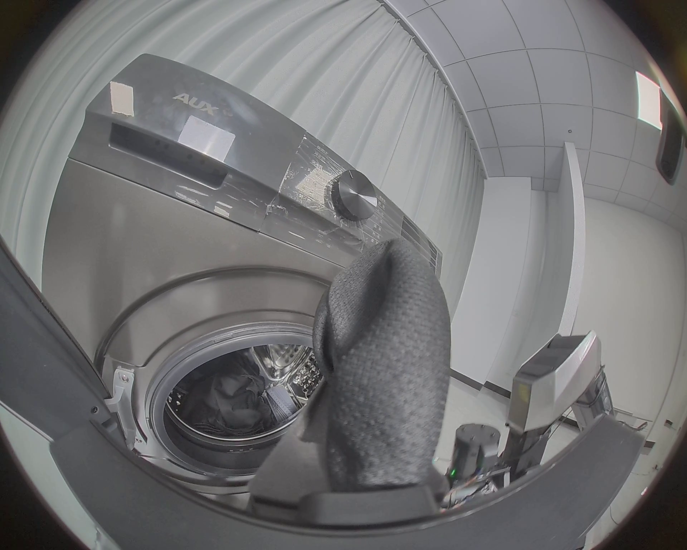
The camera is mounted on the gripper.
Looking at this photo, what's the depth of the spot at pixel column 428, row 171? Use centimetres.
~121.8 cm.
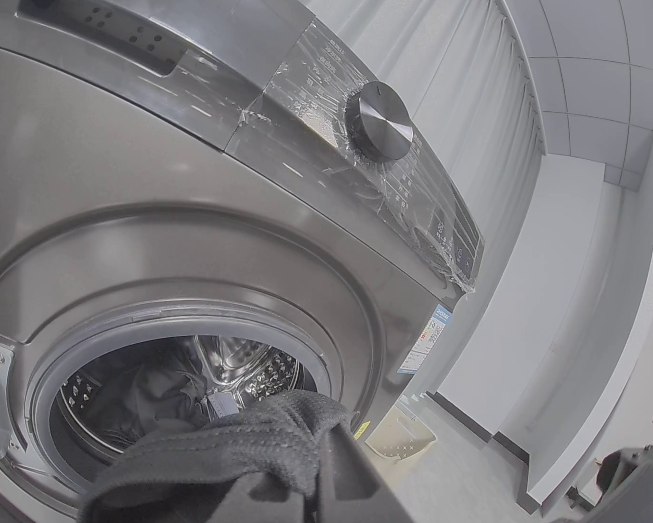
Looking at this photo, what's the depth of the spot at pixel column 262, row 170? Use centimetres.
~14.3 cm.
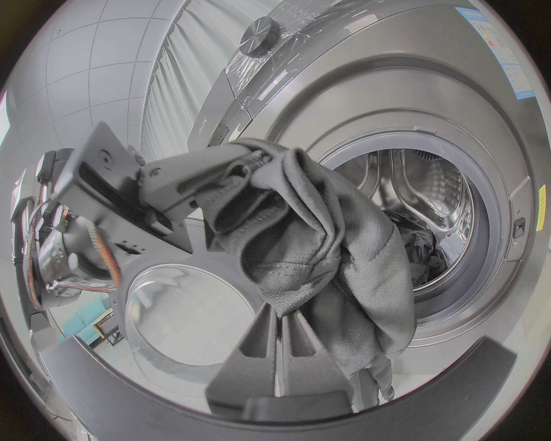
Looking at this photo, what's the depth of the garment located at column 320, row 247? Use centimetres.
~6.9 cm.
